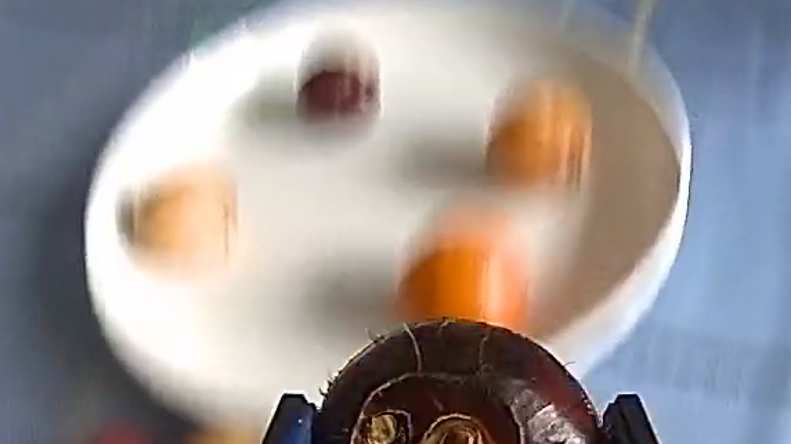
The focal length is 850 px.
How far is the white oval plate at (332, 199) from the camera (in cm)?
35.6
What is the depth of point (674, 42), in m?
0.444
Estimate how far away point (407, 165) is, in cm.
38.7
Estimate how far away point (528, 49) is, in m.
0.414
